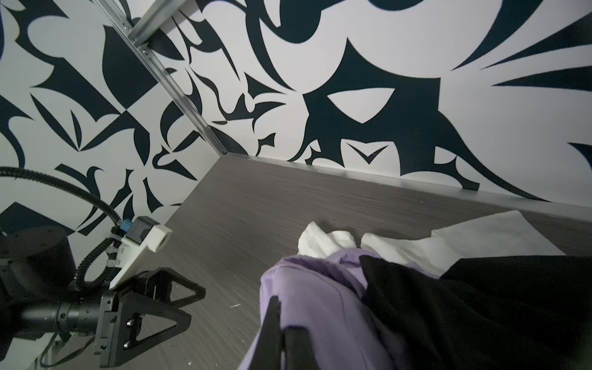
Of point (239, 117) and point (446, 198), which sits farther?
point (239, 117)

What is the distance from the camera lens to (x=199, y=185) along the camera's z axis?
2.426 feet

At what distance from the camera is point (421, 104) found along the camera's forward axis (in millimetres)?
305

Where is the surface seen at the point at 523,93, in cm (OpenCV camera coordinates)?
(27.3, -9.9, 23.4)

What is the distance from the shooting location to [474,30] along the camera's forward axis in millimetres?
223

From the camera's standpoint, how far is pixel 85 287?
0.264 meters

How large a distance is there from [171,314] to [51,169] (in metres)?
0.566

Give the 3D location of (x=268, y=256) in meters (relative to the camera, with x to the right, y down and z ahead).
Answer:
(-0.030, 0.136, 0.431)

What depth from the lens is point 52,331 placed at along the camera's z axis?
0.247 meters

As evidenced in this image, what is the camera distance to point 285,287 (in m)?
0.092

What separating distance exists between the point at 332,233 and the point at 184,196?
2.044 feet

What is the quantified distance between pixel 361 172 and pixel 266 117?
0.272 m

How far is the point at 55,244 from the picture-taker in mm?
249

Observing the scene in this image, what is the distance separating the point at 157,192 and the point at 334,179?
0.607 metres

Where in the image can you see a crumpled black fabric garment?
(481, 304)

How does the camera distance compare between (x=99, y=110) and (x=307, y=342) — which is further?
(x=99, y=110)

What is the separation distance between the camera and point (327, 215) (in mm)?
427

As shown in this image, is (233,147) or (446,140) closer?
(446,140)
